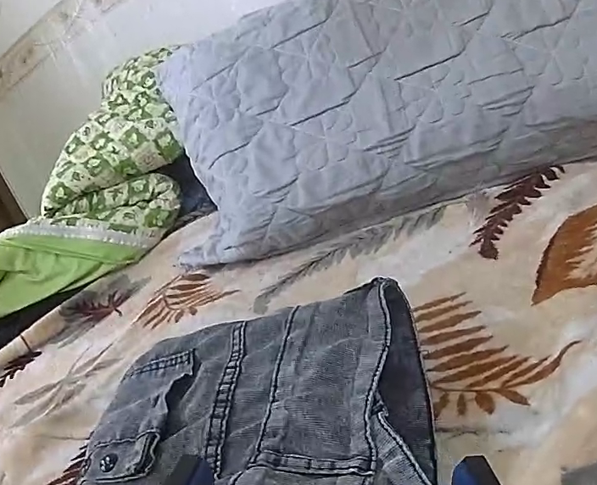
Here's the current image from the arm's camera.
[request] Is the distance from the camera to the spot at (x=596, y=119) greater than the distance to the spot at (x=151, y=246)?
[reply] no
[request] What's the range from the camera to the spot at (x=402, y=29)?
[reply] about 23.1 inches
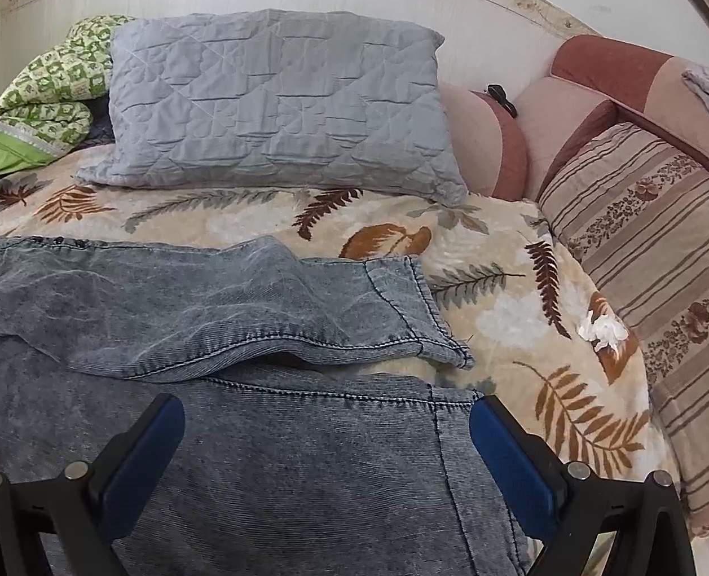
[request] Is the distance from the camera to the spot at (x=132, y=286) greater than the distance to the spot at (x=370, y=29)?
[reply] no
[request] What's the range from the camera to the spot at (x=413, y=25)?
[reply] about 21.1 inches
